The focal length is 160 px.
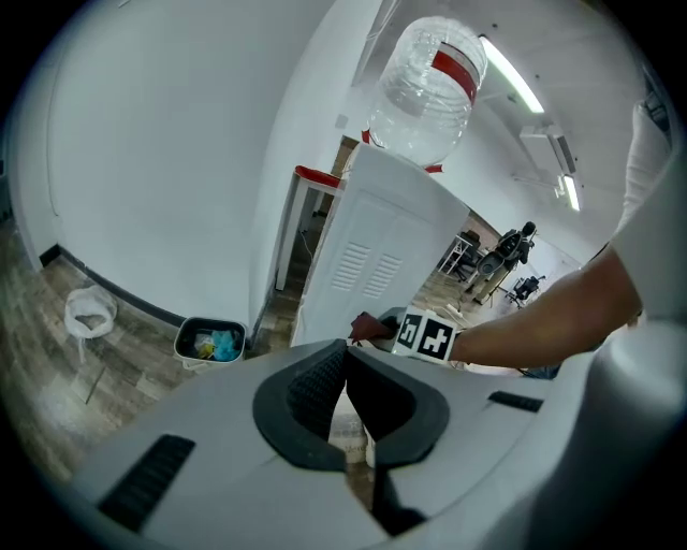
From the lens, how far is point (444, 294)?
2007 mm

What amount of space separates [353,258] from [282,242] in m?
0.643

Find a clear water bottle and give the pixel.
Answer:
(427,92)

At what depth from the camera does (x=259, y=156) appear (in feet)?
0.922

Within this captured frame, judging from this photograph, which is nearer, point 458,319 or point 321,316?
point 321,316

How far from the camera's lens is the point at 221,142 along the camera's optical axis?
24.9 centimetres

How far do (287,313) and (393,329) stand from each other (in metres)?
0.729

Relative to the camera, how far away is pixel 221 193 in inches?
12.26

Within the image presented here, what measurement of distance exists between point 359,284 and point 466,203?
3.862 m

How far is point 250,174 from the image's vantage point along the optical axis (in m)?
0.300

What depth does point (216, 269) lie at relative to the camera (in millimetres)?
418

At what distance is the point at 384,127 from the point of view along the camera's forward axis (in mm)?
272

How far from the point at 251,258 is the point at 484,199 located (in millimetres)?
4431

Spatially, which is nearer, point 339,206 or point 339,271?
point 339,206

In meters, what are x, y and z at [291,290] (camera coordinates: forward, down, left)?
(1.067, 0.132, 0.353)

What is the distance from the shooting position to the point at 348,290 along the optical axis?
0.387m

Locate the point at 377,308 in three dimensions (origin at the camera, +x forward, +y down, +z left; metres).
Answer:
(0.427, 0.102, -0.091)
